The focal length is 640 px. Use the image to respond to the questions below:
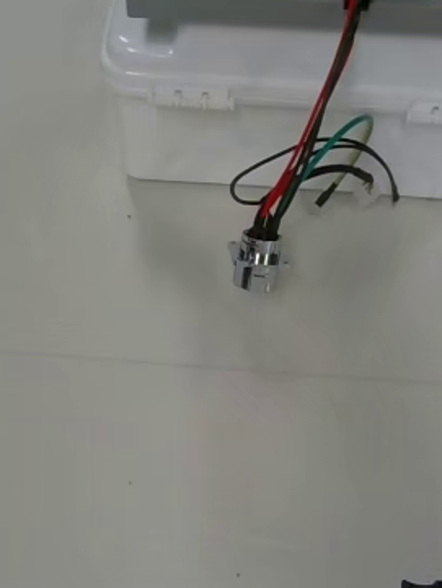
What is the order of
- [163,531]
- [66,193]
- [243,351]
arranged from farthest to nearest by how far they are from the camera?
[66,193], [243,351], [163,531]

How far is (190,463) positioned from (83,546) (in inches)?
2.76

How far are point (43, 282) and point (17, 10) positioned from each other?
283mm

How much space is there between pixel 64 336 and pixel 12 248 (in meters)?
0.077

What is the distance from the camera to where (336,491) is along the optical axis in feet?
1.127

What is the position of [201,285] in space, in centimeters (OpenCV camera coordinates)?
(-1.3, -0.5, 40.8)

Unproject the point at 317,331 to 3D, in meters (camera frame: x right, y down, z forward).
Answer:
(0.058, 0.023, 0.395)

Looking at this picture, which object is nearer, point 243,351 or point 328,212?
point 243,351

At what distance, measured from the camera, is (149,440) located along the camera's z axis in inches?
13.88

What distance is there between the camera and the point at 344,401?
1.218 ft

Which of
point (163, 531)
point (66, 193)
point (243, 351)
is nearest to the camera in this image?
point (163, 531)

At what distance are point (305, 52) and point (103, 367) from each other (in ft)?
0.682

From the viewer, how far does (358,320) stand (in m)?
0.400

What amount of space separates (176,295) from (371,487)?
6.33 inches

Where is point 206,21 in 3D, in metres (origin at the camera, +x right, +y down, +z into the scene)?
(-0.008, -0.141, 0.336)

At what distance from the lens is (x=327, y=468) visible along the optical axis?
1.148 feet

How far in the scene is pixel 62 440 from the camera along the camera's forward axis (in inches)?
13.77

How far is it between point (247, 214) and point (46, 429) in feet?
0.640

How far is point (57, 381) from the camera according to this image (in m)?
0.368

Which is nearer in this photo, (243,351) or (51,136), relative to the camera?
(243,351)

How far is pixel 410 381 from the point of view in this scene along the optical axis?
1.246 ft

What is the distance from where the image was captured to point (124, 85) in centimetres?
36.7
